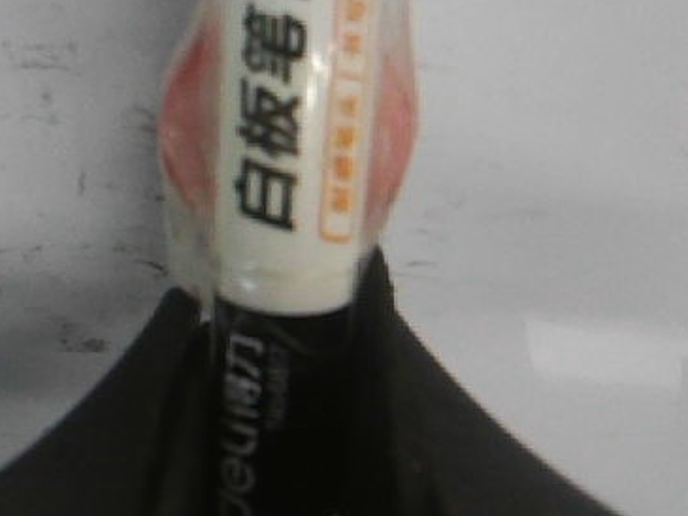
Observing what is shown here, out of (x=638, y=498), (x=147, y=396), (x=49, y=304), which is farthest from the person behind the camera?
(x=638, y=498)

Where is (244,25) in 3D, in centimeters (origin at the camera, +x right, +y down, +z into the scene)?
(-1.0, -2.3, 9.0)

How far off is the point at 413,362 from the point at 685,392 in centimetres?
8.6

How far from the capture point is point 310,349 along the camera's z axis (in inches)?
4.06

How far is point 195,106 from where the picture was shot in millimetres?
99

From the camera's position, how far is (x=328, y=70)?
9.2 centimetres

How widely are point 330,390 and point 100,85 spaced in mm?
58

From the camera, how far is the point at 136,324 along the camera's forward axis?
0.156 metres

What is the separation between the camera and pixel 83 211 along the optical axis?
14.4 cm

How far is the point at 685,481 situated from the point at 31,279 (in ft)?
0.400

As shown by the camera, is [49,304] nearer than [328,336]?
No

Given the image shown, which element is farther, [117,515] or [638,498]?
[638,498]

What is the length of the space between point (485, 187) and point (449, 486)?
0.074m

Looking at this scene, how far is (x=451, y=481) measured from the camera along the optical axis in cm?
8.0

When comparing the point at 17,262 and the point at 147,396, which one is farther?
the point at 17,262

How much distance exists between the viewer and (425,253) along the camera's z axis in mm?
150

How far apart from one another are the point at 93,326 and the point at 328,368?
0.212ft

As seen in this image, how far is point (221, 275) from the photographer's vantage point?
102 millimetres

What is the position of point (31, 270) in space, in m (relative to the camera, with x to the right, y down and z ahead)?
(-0.051, 0.002, 0.149)

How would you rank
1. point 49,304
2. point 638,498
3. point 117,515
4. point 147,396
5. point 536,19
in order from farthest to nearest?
point 638,498 → point 49,304 → point 536,19 → point 147,396 → point 117,515

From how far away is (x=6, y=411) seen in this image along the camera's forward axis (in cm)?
16.5

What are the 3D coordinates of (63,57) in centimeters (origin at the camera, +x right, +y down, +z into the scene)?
(-4.1, -2.9, 12.9)
